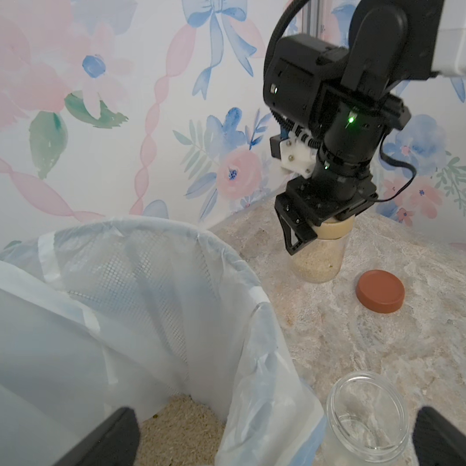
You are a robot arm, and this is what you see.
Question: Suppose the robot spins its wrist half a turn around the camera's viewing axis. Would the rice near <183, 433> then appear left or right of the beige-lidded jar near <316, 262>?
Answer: Right

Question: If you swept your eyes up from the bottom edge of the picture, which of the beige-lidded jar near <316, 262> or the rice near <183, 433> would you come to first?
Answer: The rice

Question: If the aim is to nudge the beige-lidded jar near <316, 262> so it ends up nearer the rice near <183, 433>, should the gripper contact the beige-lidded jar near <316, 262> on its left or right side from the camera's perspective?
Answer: Right

